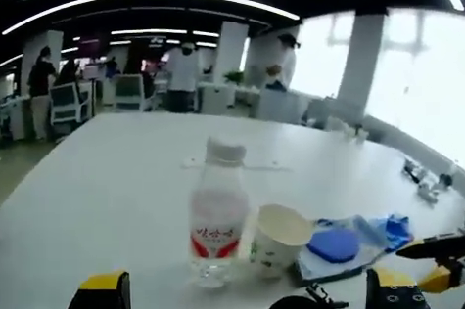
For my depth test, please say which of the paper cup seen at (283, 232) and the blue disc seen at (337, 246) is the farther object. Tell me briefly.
The blue disc is further.
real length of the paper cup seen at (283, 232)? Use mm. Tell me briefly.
close to 91mm
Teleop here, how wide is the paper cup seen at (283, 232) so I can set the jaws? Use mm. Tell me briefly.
Around 55mm, I'd say.
